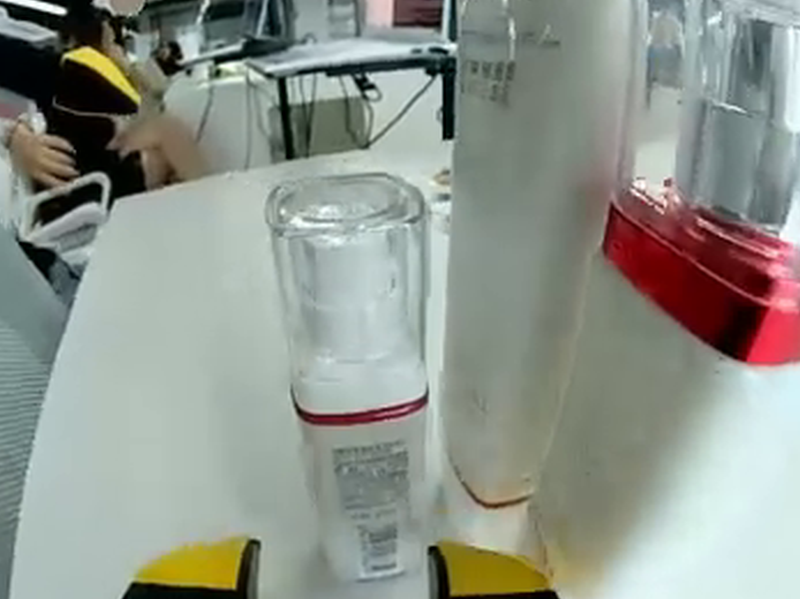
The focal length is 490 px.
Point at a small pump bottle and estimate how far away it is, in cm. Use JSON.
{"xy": [356, 367], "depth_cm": 9.0}
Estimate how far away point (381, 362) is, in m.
0.091
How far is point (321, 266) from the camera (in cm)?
8.2
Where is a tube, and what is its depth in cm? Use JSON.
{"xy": [533, 160], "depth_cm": 7.9}
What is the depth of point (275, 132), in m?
1.742
